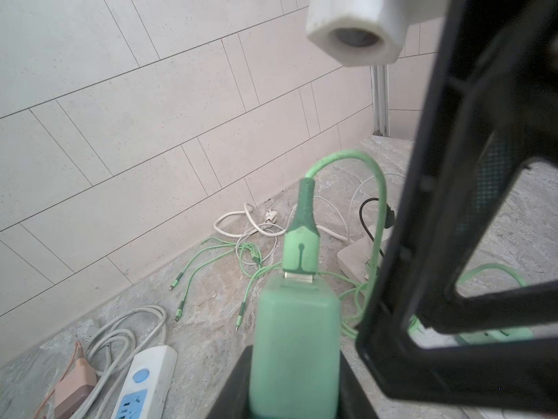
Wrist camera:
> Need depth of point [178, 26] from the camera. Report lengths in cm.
It's roughly 43.5 centimetres from the lens.
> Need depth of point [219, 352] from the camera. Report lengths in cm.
It's roughly 31.5 centimetres from the lens.
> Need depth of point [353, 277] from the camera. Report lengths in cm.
It's roughly 33.0 centimetres from the lens.
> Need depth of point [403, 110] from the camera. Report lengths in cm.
It's roughly 65.0 centimetres from the lens.
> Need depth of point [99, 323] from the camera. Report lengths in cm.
It's roughly 43.9 centimetres from the lens.
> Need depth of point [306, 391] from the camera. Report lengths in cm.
It's roughly 6.3 centimetres from the lens.
